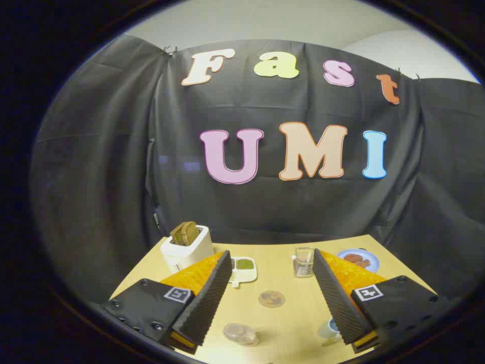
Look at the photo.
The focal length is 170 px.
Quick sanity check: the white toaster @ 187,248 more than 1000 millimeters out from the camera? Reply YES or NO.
NO
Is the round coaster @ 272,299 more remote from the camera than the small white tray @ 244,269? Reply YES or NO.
NO
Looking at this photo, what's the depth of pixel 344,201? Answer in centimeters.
Approximately 76.4 centimeters
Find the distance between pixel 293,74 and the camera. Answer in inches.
Approximately 26.2 inches
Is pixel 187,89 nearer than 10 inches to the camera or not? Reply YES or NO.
NO
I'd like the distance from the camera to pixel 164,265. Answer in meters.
Approximately 0.561 meters
